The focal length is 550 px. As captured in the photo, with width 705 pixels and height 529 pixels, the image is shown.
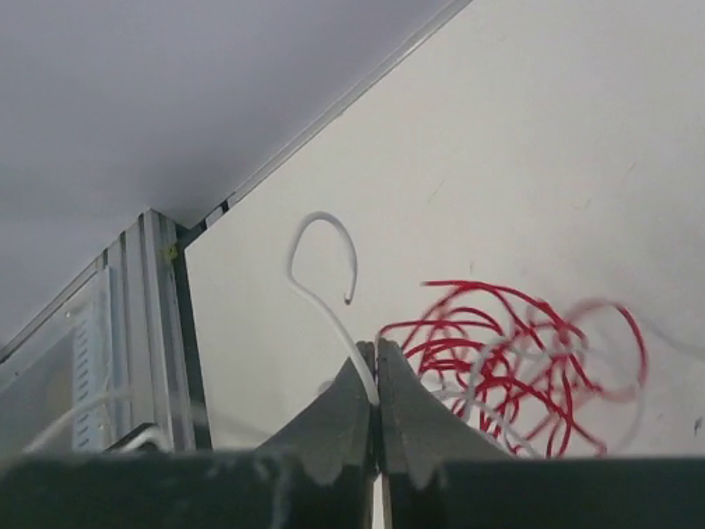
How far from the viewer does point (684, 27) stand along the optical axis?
0.866ft

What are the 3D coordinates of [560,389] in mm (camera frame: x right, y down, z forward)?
(94, 57, 241)

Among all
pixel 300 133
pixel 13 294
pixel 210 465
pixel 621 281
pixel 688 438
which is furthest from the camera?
pixel 13 294

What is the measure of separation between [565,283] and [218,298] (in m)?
0.263

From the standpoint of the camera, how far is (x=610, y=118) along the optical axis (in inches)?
10.71

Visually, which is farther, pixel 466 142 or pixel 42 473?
pixel 466 142

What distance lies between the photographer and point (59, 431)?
0.495 metres

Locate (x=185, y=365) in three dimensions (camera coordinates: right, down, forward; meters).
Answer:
(-0.130, 0.079, 0.430)

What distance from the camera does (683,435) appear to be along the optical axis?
0.674ft

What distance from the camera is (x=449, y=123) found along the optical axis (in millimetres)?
338

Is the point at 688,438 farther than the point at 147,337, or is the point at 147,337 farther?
the point at 147,337

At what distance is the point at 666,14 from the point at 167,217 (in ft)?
1.456

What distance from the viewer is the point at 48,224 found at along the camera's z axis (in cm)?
51.6

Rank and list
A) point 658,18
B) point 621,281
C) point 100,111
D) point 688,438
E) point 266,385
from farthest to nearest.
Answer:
point 100,111 → point 266,385 → point 658,18 → point 621,281 → point 688,438

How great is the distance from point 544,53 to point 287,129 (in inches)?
9.66

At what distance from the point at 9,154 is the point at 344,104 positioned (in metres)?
0.270

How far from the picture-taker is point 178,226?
21.76 inches

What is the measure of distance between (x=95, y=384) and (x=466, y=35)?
413 mm

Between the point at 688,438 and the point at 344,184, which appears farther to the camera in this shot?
the point at 344,184

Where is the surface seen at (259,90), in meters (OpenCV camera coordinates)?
(-0.075, -0.142, 0.455)

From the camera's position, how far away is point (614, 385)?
227 mm

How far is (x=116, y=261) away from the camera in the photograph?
53.9cm

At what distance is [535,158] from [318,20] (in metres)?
0.220
